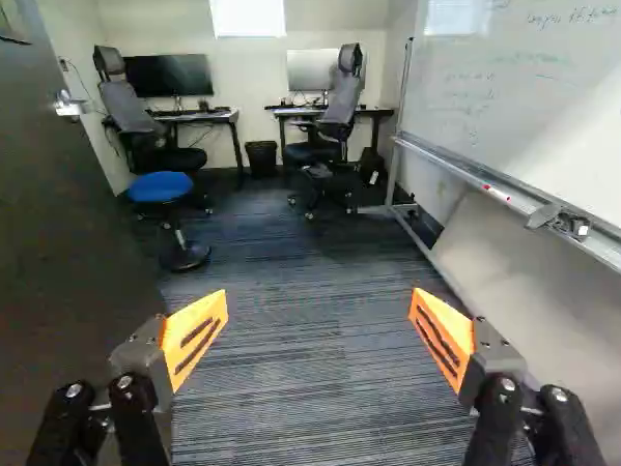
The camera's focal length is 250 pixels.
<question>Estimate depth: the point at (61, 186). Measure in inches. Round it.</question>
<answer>20 in.</answer>
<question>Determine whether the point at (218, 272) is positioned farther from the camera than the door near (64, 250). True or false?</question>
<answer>True.</answer>
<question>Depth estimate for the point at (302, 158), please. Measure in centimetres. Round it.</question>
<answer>196 cm.</answer>
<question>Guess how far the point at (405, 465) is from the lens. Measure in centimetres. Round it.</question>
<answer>76 cm.</answer>
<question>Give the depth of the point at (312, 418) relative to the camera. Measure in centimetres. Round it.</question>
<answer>88 cm.</answer>
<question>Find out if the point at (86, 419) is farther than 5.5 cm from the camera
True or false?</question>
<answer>True.</answer>
